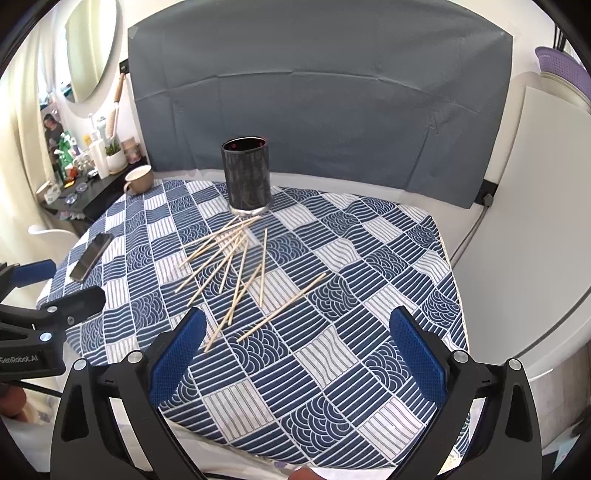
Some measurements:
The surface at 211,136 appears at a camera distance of 61 cm.
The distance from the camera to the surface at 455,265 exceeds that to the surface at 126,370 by 68 cm.
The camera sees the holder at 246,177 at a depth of 46 cm.
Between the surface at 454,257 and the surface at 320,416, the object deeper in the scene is the surface at 454,257.
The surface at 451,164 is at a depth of 51 cm.
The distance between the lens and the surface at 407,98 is 42 cm.
